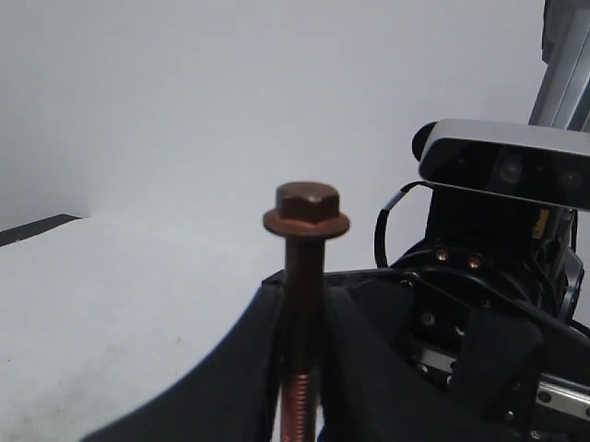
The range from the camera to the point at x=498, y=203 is 8 in.
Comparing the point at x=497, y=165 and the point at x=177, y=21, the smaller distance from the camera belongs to the point at x=497, y=165.
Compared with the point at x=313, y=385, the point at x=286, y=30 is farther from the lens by 22 in.
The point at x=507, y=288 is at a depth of 7 in.
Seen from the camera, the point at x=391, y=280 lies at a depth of 7 in.
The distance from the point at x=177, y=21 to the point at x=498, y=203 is 25 in.
